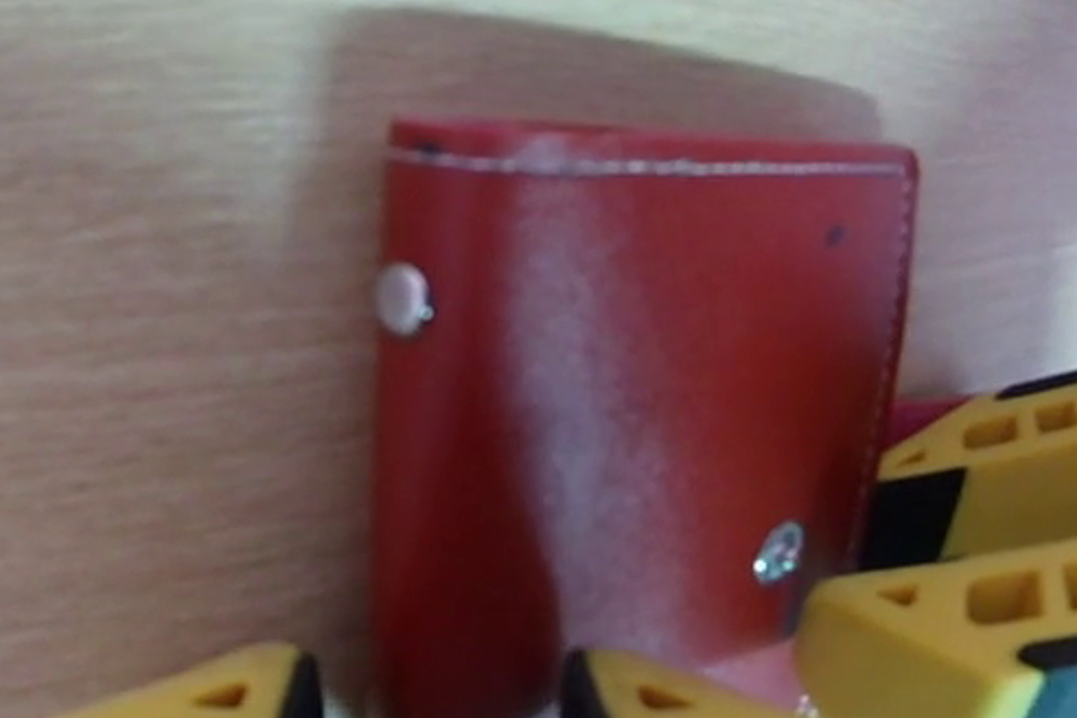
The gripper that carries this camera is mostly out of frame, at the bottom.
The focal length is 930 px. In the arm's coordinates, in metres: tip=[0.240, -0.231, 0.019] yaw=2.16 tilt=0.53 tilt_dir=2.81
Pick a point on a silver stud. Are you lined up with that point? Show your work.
Silver stud: at (406, 298)
Where the gripper would land: (447, 680)
Error right in the image ≈ -0.004 m
Error up in the image ≈ 0.042 m
Image right, in the arm's axes = (cos(yaw), sin(yaw)) = (cos(2.16), sin(2.16)) = (-0.556, 0.831)
Image up, in the arm's axes = (-sin(yaw), cos(yaw)) = (-0.831, -0.556)
Move = error right × image right + error up × image up = -0.004 × (-0.556, 0.831) + 0.042 × (-0.831, -0.556) = (-0.033, -0.027) m
Goal = tip + move = (0.240, -0.231) + (-0.033, -0.027) = (0.207, -0.258) m
Distance to move = √((-0.033)² + (-0.027)²) = 0.043 m
Lined up (within 0.02 m)? 0.043 ≥ 0.02, so no
